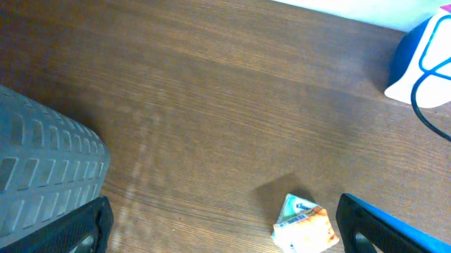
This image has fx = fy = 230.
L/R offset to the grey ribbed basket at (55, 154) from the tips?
Left 16.8 cm
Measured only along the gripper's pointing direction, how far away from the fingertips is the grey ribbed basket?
11.8 cm
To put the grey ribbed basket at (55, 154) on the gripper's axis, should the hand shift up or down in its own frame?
Down
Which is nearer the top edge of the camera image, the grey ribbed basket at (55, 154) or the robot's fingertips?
The grey ribbed basket at (55, 154)
